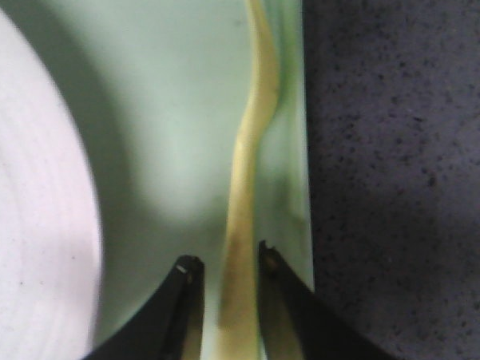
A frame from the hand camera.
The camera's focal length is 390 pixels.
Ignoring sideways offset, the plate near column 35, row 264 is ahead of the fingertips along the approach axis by 29 mm.
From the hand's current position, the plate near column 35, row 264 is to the left.
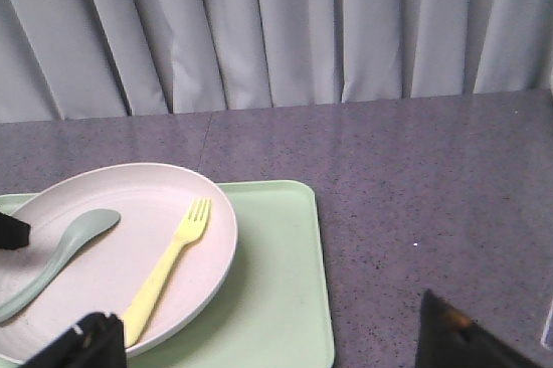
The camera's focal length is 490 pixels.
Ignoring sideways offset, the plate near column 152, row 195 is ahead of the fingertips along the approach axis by 393 mm.
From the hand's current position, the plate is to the left.
